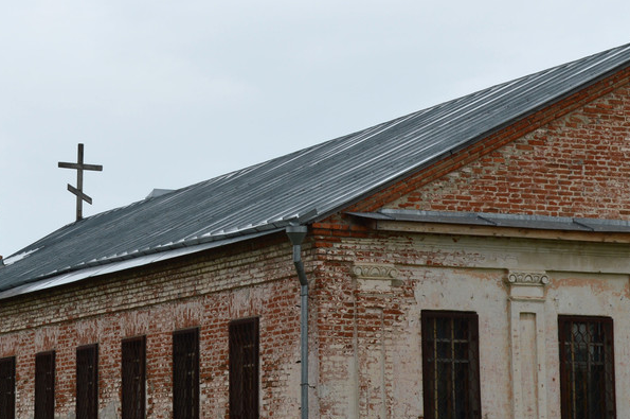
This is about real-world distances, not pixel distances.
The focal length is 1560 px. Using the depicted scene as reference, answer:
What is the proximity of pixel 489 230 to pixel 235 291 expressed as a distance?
2.98 metres

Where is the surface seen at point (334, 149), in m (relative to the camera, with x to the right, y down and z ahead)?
(0.28, -0.88, 22.90)

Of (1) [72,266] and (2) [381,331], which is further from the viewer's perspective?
(1) [72,266]

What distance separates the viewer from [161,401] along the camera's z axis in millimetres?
18858

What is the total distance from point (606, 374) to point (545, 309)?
40.8 inches

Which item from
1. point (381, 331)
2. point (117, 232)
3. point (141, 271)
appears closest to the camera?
point (381, 331)

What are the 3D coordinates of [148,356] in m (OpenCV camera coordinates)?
(-2.05, 1.82, 19.21)

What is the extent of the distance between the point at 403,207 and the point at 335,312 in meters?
1.37

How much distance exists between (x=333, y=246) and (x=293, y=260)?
0.43m

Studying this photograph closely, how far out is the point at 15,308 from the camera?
75.1 feet

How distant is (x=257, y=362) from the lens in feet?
55.8

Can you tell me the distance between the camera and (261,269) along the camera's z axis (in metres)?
17.0

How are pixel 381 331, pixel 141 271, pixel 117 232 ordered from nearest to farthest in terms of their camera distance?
pixel 381 331
pixel 141 271
pixel 117 232

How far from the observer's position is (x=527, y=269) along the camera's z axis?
55.2 feet

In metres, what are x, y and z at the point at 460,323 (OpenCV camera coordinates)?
(1.52, 1.19, 16.61)

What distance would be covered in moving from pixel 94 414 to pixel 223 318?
3.61 meters

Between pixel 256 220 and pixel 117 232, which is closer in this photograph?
pixel 256 220

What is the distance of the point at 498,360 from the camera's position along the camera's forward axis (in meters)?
16.6

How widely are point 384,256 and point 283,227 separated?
1140mm

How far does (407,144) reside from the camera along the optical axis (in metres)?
19.3

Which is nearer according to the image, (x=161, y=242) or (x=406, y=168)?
(x=406, y=168)

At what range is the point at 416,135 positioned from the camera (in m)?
19.9

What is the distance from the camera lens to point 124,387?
19691mm
